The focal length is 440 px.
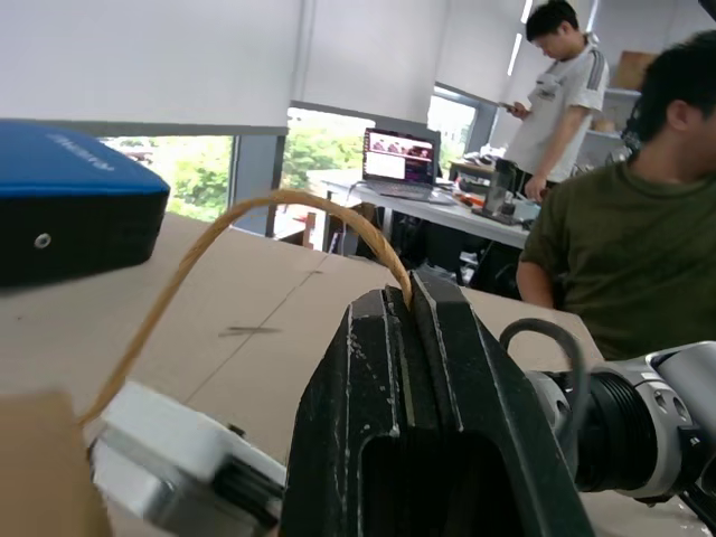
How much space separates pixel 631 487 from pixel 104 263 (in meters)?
0.479

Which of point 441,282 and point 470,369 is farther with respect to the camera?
point 441,282

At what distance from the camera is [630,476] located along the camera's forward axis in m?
0.210

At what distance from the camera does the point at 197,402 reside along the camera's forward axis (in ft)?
1.041

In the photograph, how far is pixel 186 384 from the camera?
1.094 ft

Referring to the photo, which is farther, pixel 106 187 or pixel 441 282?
pixel 106 187

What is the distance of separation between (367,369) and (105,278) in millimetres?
483

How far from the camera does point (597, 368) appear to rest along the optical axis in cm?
24.3

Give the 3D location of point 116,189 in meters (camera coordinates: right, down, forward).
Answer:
(-0.238, -0.078, 0.431)

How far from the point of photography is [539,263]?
0.994 meters

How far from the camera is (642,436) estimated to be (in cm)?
20.8

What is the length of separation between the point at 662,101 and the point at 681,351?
2.581 feet

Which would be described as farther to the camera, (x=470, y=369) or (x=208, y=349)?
(x=208, y=349)

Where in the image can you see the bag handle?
(200, 245)

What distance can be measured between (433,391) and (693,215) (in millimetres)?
973

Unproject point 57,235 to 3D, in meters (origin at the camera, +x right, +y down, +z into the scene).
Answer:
(-0.272, -0.030, 0.394)

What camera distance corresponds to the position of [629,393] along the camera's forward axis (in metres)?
0.219

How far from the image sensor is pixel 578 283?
0.926 meters
